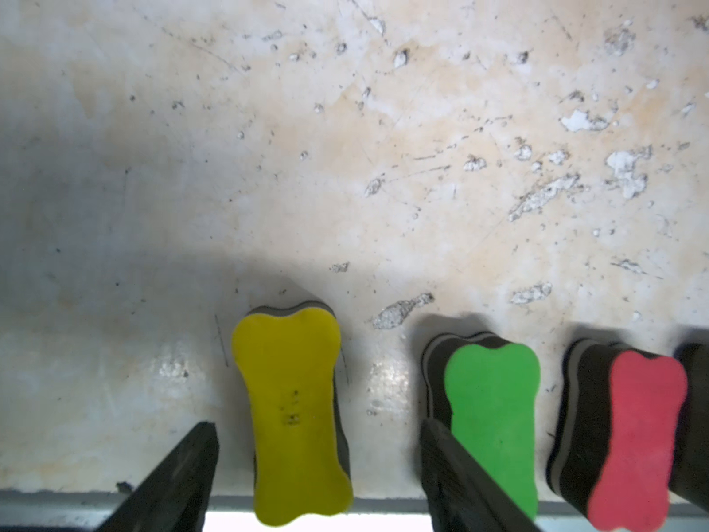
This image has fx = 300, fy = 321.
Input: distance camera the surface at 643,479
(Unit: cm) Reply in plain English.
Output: As far as I can tell, the surface at 643,479 is 13.7 centimeters from the camera.
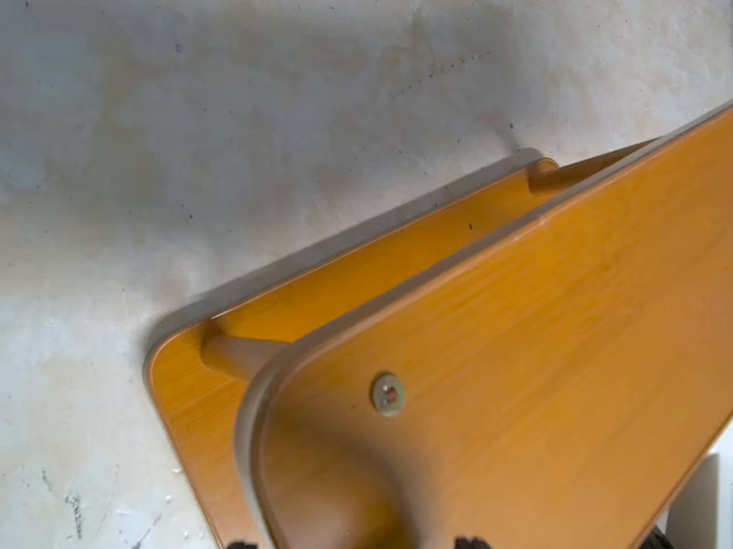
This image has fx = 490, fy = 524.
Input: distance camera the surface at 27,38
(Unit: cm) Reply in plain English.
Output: As far as I can tell, the surface at 27,38 is 19.7 centimeters from the camera.
